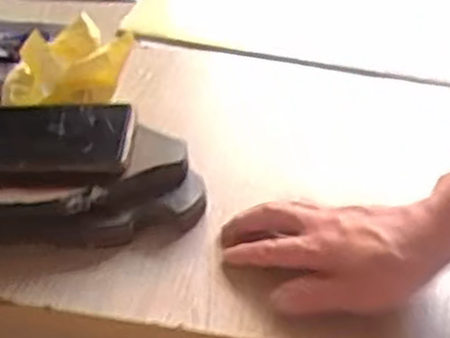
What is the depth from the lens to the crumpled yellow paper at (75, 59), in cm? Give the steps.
Edge pixels: (2, 104), (133, 36)
Actual span parallel to the image plane: about 12.9 cm
Apparent span = sqrt((133 - 2)^2 + (104 - 36)^2) = 148 px
Focal length: about 750 px
Depth = focal length * actual span / apparent span = 750 * 12.9 / 148 = 65.4 cm
